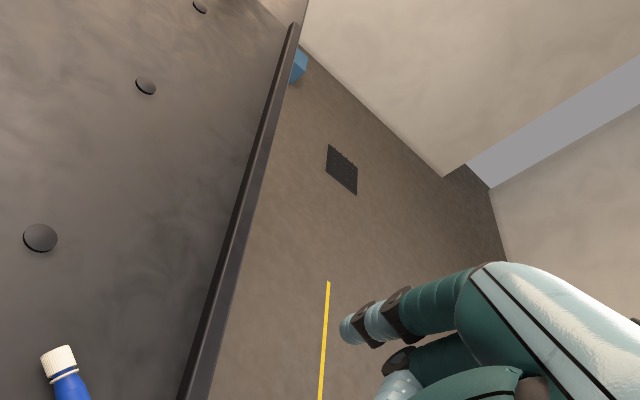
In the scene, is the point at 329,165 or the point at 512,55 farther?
the point at 512,55

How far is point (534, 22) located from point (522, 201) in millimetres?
1763

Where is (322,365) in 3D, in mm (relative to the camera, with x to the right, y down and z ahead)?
(10, 637, 1824)

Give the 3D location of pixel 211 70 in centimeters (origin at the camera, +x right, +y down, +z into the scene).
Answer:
(-17.7, -21.1, 77.3)

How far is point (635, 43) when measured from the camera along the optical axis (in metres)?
3.036

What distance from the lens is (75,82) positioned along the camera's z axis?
1.833ft

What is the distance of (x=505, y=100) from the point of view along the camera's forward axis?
11.089 ft

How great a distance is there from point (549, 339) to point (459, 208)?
390.6 cm

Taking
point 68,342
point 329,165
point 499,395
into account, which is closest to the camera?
point 499,395

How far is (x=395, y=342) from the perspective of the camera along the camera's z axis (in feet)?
7.386

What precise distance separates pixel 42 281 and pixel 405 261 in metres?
2.440

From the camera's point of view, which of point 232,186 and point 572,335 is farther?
point 232,186

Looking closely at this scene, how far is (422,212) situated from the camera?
10.687 ft

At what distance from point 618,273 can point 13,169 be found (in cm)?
369.3

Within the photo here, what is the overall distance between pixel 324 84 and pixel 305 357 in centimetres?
194.9

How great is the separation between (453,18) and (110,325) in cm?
305.6

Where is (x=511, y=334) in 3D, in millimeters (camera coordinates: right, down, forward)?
(35, 25, 87)

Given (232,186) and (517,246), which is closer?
(232,186)

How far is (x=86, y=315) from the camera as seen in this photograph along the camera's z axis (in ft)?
1.415

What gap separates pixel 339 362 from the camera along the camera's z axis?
190.5 cm

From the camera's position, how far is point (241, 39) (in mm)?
897

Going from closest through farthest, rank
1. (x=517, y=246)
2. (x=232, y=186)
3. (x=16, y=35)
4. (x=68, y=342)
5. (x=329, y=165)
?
1. (x=68, y=342)
2. (x=16, y=35)
3. (x=232, y=186)
4. (x=329, y=165)
5. (x=517, y=246)

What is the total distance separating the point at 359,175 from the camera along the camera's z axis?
2863 millimetres
